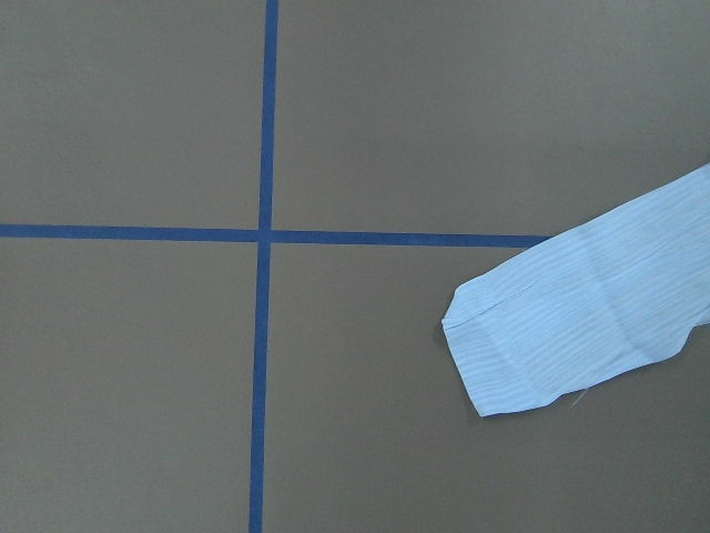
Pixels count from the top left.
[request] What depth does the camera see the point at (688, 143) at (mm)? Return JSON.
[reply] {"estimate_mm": 436}
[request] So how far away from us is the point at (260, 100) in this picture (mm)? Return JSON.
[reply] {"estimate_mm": 412}
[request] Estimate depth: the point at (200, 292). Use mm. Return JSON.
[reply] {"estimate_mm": 399}
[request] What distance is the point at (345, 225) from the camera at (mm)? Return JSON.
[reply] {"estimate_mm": 411}
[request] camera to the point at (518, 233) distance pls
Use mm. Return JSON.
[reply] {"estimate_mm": 420}
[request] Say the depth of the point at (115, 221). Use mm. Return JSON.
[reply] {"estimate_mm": 398}
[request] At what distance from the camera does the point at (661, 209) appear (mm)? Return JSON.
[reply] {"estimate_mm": 429}
